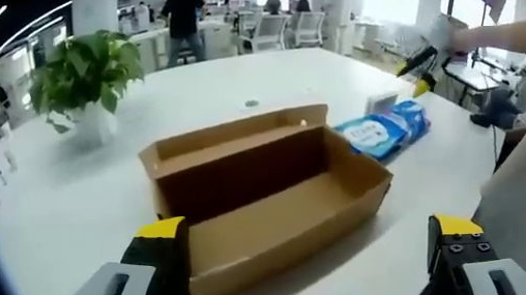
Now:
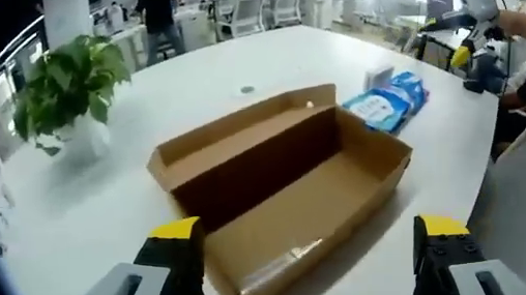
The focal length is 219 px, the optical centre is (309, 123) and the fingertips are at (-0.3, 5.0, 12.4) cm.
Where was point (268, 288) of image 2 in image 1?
[221, 280]
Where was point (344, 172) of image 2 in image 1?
[325, 189]
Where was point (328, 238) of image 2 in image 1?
[289, 242]
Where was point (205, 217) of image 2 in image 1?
[188, 214]
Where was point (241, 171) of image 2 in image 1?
[224, 174]
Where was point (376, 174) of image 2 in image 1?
[353, 194]
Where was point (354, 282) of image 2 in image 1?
[320, 292]
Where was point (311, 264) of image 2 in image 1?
[272, 268]
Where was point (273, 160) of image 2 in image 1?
[256, 169]
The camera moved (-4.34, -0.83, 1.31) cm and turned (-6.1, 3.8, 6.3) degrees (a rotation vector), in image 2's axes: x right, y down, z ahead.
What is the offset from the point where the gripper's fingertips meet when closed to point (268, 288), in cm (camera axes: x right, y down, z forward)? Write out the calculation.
In image 1: (221, 280)
Lens distortion: too large to triangulate
Depth by eye ~ 16.3 cm
Right of the camera ~ -3.9 cm
Down from the camera ~ 15.8 cm
Offset = (right, down, depth) - fingertips = (-3.9, 15.8, 16.3) - (-0.3, 5.0, 12.4) = (-3.6, 10.8, 3.9) cm
Between the fingers? no
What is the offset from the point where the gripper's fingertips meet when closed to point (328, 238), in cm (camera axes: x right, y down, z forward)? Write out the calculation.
In image 1: (289, 242)
Lens distortion: too large to triangulate
Depth by eye ~ 19.6 cm
Right of the camera ~ 1.9 cm
Down from the camera ~ 11.5 cm
Offset = (right, down, depth) - fingertips = (1.9, 11.5, 19.6) - (-0.3, 5.0, 12.4) = (2.2, 6.5, 7.2) cm
Between the fingers? no
